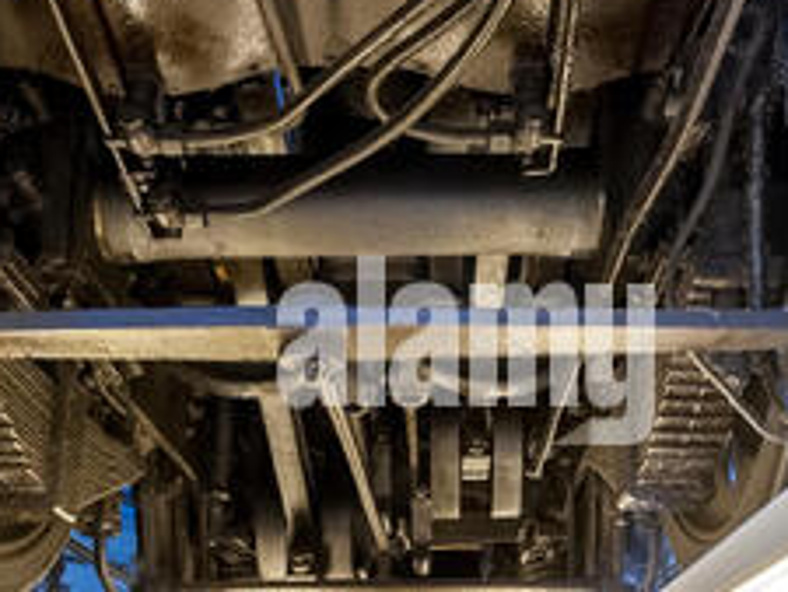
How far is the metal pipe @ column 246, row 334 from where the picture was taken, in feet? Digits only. 8.3
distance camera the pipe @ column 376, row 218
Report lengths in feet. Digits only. 10.0
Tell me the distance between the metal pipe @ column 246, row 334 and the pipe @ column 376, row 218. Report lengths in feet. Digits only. 2.0
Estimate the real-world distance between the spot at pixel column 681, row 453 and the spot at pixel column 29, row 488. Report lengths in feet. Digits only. 4.8
